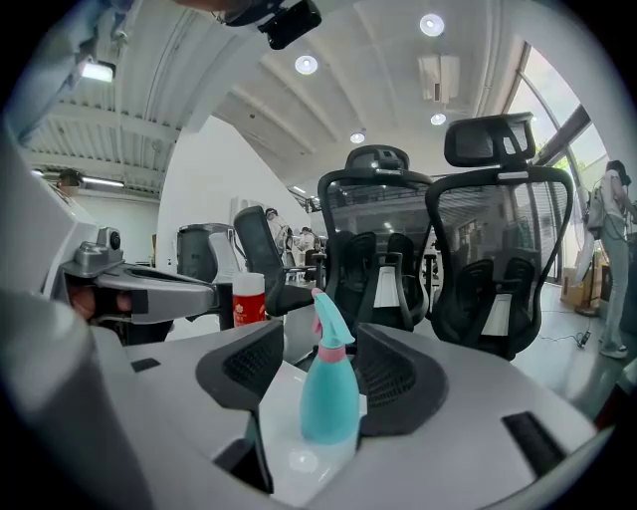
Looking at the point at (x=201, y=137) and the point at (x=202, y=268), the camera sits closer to the point at (x=202, y=268).
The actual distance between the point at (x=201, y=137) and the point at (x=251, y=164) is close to 5 feet.
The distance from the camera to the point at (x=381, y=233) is 2 feet.
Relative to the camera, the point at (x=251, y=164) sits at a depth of 10 feet.
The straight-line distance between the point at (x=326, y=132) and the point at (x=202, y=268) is 19 feet.
